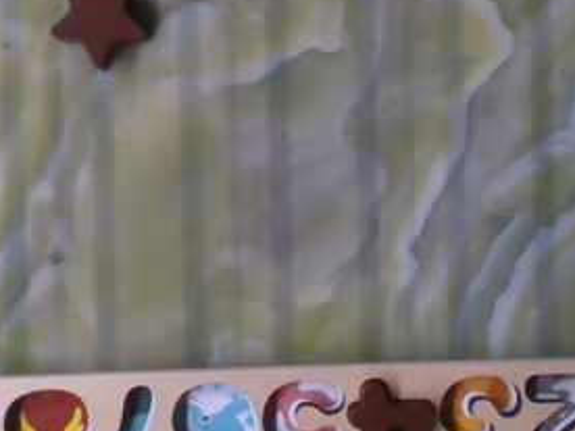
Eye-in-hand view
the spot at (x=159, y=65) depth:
421 mm
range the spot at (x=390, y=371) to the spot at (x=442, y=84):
131 mm
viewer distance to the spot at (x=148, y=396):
420 mm
